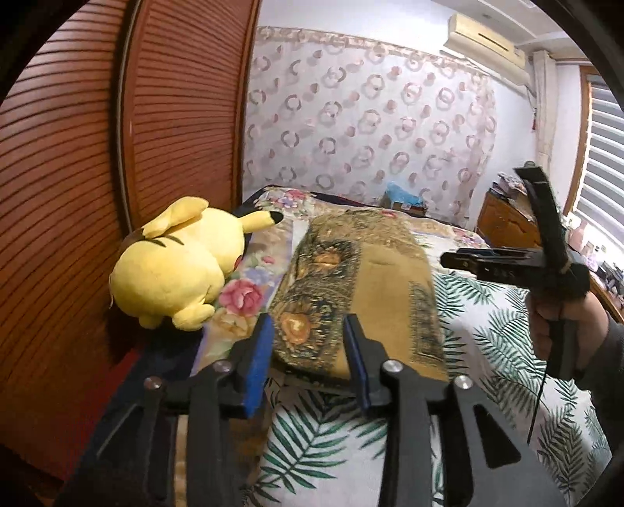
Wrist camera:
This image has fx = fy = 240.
Tell me the distance from the viewpoint to the spot at pixel (339, 427). Report lengths in centimetres.
about 16 cm
Tell me how far into the scene the spot at pixel (434, 82) sits, measured from the camera. Report lengths in centimetres.
about 143 cm
Is the spot at pixel (302, 96) less than 70 cm from the camera?
no
